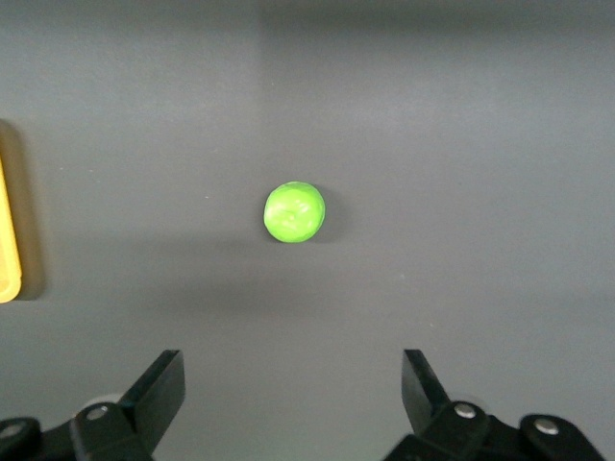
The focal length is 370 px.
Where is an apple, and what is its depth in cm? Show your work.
Pixel: (293, 211)
Opposite edges: (263, 212), (325, 212)
Apparent size = 325 - 263 = 62 px
Physical size ≈ 7.7 cm
Distance = focal length · physical size / apparent size = 370 · 7.7 / 62 = 46.0 cm
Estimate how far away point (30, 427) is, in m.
0.100
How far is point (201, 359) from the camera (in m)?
0.573
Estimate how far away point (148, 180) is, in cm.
51.1
